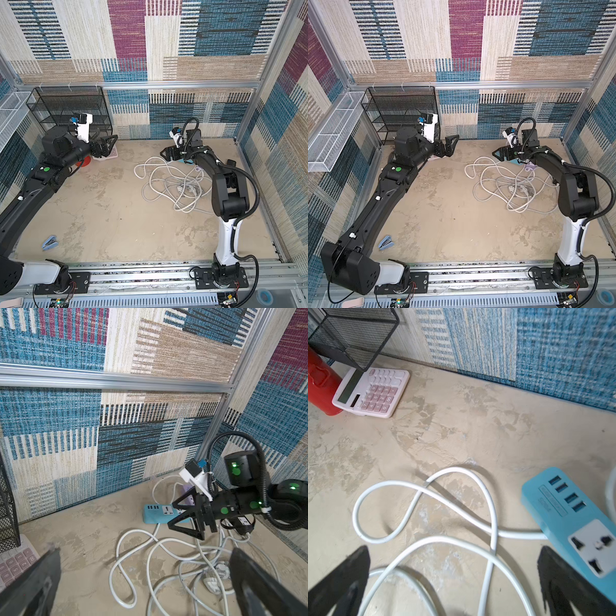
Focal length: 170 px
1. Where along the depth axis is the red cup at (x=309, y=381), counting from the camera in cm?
Somewhere near 34.8 cm.
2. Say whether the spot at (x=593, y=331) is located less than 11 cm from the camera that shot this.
No.
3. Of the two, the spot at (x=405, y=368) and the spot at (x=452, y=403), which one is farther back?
the spot at (x=405, y=368)
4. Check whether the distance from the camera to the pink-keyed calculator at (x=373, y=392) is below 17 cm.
No.
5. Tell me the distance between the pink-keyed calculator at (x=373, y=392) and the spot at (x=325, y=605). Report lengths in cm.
39.6 cm
